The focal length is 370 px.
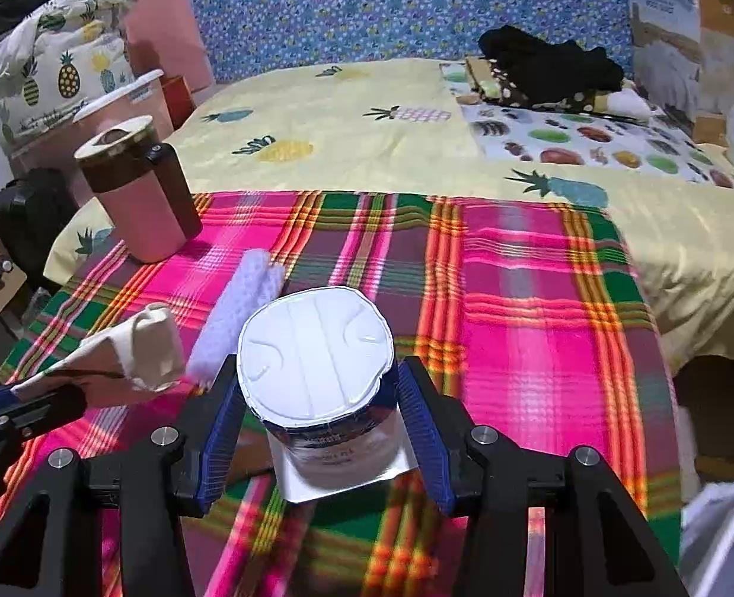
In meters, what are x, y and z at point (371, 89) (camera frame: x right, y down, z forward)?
(0.028, -0.578, 0.898)

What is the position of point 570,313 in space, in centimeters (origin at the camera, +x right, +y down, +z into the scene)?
(15.0, 1.3, 23.9)

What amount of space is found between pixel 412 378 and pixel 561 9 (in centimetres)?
136.4

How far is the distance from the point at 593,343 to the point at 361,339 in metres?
0.199

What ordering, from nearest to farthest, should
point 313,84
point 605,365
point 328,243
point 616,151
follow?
point 605,365 → point 328,243 → point 616,151 → point 313,84

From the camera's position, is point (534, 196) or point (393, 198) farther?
point (534, 196)

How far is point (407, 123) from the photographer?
70.4 cm

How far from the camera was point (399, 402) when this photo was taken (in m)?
0.113

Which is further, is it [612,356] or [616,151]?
[616,151]

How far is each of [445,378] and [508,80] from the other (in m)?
0.860

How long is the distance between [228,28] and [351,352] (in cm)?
144.5

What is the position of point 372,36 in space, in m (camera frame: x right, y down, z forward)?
(0.049, -0.882, 1.009)

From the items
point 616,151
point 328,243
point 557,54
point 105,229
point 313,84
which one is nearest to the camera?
point 328,243

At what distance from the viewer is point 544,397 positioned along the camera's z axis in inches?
7.90

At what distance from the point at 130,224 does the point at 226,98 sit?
94.9 centimetres

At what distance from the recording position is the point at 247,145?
0.694 meters

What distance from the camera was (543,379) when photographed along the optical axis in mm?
209

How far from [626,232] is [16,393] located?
621 millimetres

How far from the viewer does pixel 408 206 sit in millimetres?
333

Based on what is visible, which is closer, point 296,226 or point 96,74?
point 296,226

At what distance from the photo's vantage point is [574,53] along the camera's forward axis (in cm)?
67.8

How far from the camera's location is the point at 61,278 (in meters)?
0.557

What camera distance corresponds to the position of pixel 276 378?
0.097m
